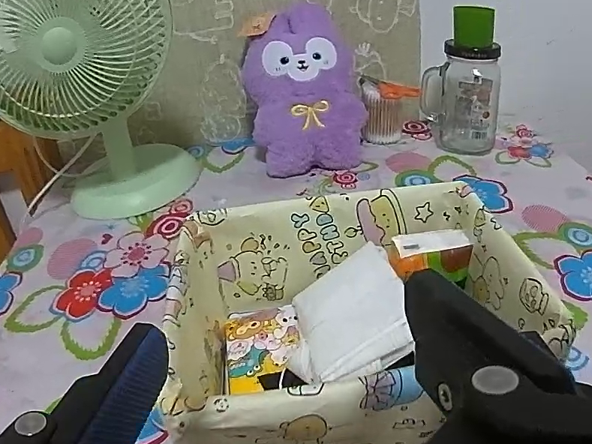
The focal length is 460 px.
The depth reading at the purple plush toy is 53.1 cm.
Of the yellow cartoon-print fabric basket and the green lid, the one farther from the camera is the green lid.
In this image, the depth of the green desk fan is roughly 33.9 cm.
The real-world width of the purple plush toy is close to 12.1 cm.
